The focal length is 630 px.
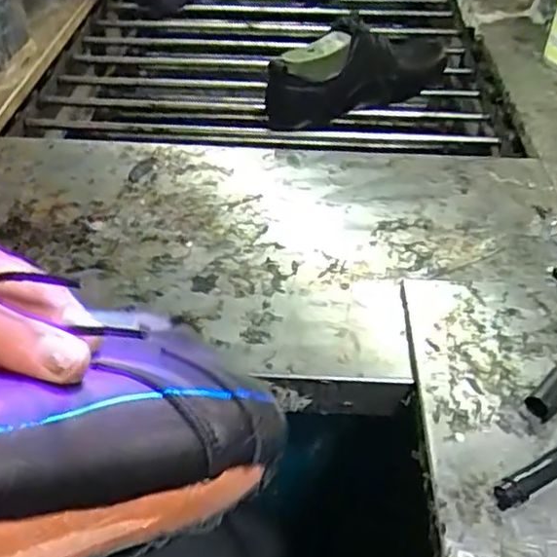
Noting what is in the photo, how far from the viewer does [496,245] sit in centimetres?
54.0

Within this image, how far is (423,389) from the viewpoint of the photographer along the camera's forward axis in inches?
16.68

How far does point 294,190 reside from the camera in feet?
1.977

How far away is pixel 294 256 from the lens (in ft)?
1.716

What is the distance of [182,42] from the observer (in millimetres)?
1002

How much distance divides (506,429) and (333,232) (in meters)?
0.221

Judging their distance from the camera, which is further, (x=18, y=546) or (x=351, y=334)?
(x=351, y=334)

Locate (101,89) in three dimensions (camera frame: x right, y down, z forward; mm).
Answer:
(-253, -271, 903)

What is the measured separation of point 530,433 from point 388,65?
20.50 inches

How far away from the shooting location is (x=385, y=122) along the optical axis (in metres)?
0.837

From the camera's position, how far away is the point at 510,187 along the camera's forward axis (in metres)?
0.619

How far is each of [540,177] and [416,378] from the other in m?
0.306

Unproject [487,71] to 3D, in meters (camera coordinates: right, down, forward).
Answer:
(0.297, -0.295, 0.901)

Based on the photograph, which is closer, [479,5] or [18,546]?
[18,546]

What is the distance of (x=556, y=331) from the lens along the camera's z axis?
0.457 m

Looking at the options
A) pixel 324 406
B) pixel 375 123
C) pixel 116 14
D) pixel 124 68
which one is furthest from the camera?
pixel 116 14

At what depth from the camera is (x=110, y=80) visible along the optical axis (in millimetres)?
903

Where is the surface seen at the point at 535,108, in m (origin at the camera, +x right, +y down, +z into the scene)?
(0.305, -0.202, 0.754)

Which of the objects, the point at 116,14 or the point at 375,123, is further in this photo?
the point at 116,14

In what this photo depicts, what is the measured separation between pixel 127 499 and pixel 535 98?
72.6 cm

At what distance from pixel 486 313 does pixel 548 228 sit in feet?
0.470

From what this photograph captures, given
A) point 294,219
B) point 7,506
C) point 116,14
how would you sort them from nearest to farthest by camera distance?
point 7,506 < point 294,219 < point 116,14

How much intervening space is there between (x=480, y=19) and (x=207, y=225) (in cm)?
67.0
